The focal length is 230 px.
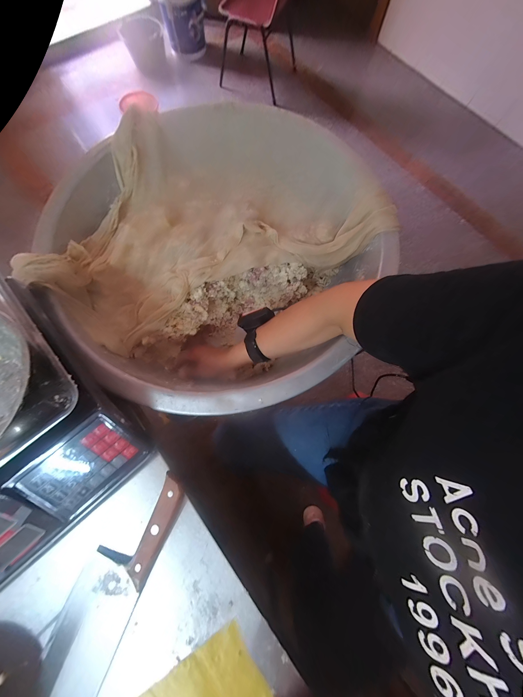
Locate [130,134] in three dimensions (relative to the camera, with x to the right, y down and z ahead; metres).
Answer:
(-0.265, -0.432, 0.465)

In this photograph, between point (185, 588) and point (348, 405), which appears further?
point (348, 405)

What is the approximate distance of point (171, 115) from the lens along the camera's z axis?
491 mm

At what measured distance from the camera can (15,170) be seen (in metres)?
1.400

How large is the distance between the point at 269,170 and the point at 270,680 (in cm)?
86.9

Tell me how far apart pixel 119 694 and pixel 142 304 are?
0.518 meters

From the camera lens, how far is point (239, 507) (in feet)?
2.753

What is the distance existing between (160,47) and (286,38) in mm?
869

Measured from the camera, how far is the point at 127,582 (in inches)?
11.90

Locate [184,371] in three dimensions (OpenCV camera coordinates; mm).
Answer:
(-165, 49, 491)

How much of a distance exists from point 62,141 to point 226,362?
7.580ft

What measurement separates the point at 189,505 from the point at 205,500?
55.0 centimetres

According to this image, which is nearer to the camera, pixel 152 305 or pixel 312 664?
pixel 152 305

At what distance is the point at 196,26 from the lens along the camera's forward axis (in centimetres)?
149.9

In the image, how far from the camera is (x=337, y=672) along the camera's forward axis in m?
0.558

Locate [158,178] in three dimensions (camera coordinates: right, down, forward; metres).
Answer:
(-0.231, -0.382, 0.517)

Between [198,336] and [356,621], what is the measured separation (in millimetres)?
933

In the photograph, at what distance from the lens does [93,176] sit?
483mm

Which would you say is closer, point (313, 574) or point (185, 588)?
point (185, 588)

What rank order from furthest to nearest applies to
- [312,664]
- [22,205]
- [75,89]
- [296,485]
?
[75,89]
[22,205]
[296,485]
[312,664]

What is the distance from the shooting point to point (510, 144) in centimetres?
157.8

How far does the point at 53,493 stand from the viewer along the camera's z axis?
0.933 feet

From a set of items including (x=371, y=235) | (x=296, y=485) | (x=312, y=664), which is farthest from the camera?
(x=296, y=485)
